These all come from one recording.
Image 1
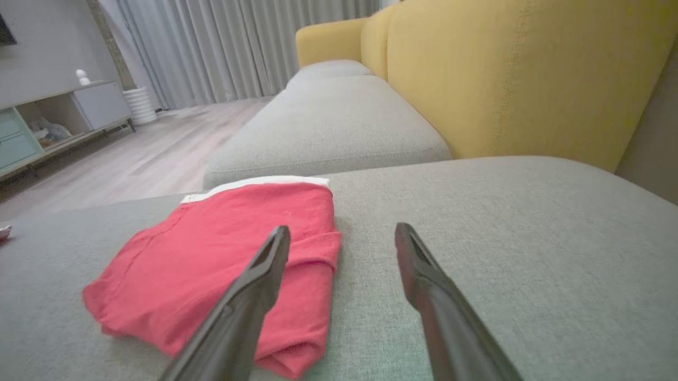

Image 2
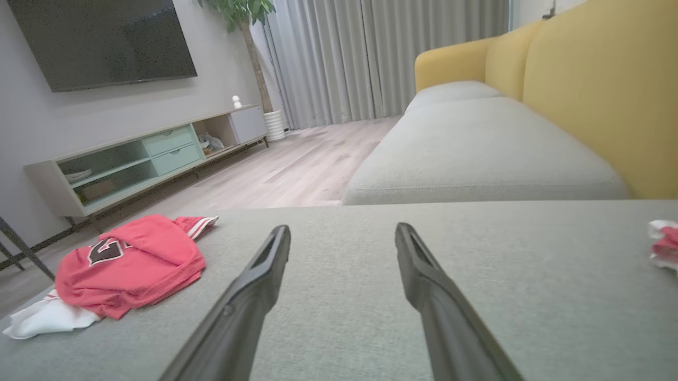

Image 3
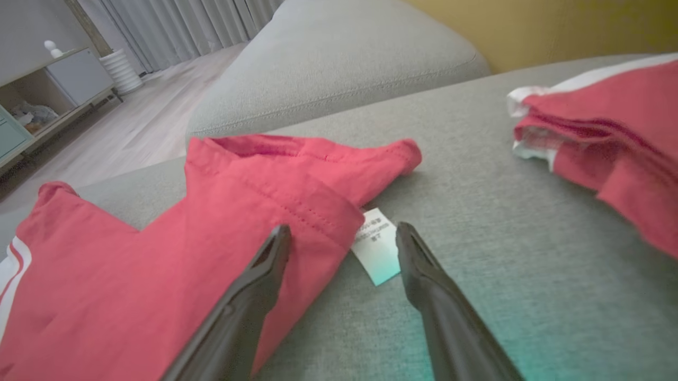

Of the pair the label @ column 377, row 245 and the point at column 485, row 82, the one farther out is the point at column 485, row 82.
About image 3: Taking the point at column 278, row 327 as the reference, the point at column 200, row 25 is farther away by 2.71m.
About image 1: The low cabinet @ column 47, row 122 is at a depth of 1.89m.
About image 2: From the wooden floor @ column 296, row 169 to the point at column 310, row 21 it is 2.42m.
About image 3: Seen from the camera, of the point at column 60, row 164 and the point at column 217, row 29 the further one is the point at column 217, row 29.
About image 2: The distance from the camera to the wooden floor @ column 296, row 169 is 2.02m.
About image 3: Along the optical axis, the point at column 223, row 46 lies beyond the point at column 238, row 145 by 2.78m.
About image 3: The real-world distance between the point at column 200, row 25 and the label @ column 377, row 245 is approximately 3.73m.
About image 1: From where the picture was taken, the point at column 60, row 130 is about 1.95m away.
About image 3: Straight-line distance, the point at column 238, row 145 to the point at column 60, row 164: 2.19m.
